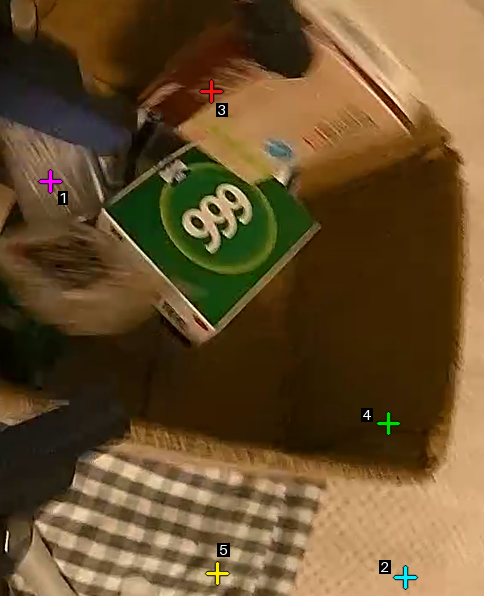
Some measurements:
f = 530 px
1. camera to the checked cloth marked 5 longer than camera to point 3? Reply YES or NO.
YES.
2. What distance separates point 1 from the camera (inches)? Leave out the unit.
9.0
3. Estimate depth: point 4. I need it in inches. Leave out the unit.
10.3
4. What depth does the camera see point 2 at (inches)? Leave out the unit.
13.8
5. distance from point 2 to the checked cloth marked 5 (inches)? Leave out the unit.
6.2
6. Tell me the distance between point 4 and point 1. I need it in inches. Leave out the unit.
8.1
